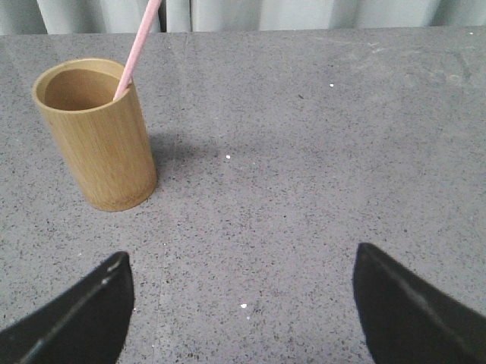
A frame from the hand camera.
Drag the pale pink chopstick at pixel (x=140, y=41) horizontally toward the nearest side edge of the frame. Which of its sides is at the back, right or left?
Right
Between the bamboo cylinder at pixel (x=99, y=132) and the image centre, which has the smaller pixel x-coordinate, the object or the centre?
The object
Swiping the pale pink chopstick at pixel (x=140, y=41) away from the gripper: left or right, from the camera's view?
Left
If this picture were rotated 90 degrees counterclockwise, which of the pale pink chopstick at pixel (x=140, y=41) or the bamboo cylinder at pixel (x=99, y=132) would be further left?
The pale pink chopstick
